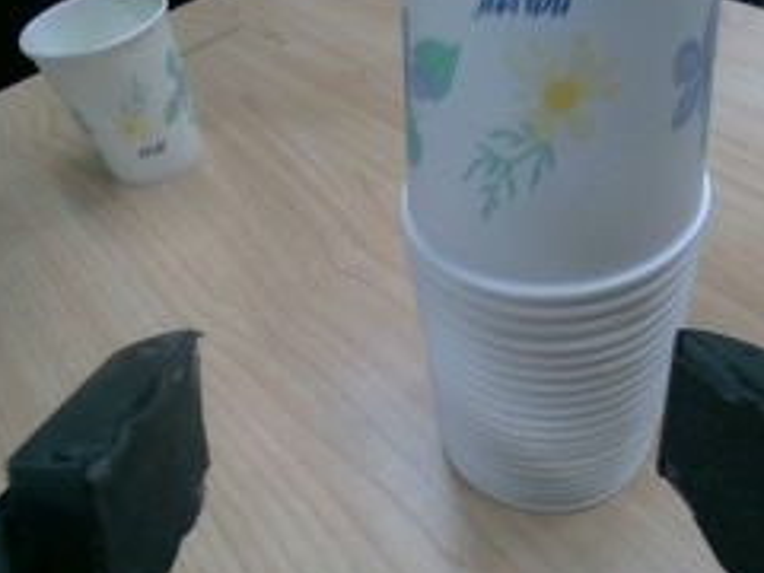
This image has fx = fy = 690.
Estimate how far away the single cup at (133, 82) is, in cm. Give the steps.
Actual size ≈ 6.0 cm
Opposite edges: (63, 100), (183, 70)
Size in pixels = √((183 − 63)² + (100 − 70)²) = 124 px
Distance = focal length × actual size / size in pixels = 690 × 6.0 / 124 = 33.4 cm
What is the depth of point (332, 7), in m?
0.478
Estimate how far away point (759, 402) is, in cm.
8.0
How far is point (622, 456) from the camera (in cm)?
20.0
